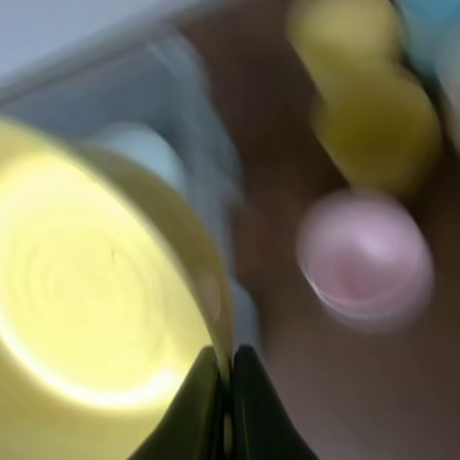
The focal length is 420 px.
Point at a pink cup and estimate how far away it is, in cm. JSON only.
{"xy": [367, 257], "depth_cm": 32.3}
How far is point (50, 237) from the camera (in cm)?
13.2
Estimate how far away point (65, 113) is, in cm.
55.4
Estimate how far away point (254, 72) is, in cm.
45.2
